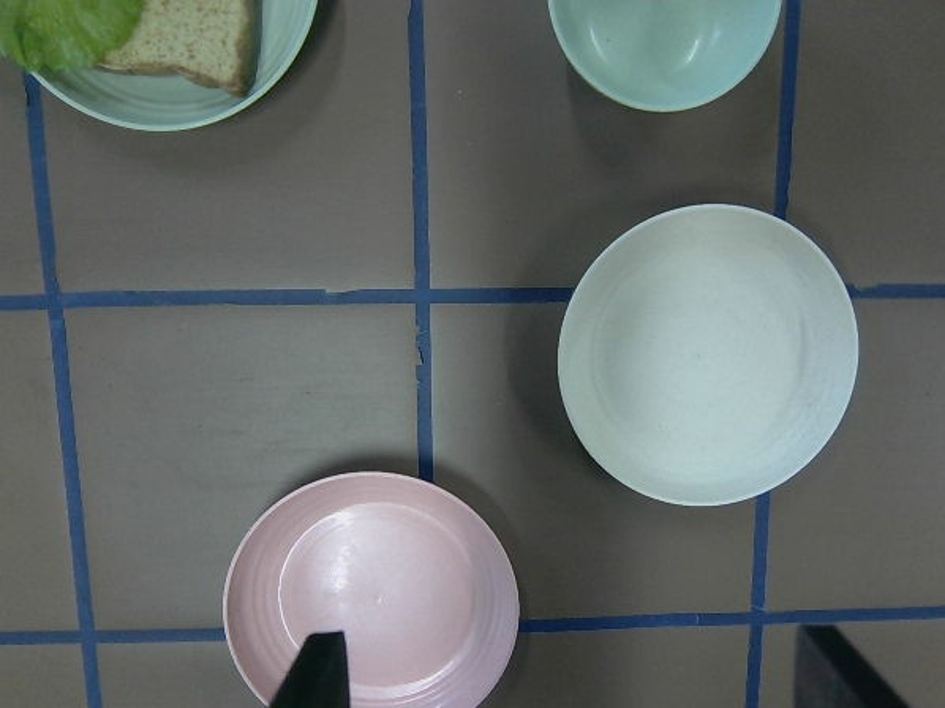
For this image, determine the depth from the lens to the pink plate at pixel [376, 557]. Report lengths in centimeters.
~53.0 centimeters
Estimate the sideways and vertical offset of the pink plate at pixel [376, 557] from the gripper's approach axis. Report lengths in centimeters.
10.9 centimeters left, 10.8 centimeters down
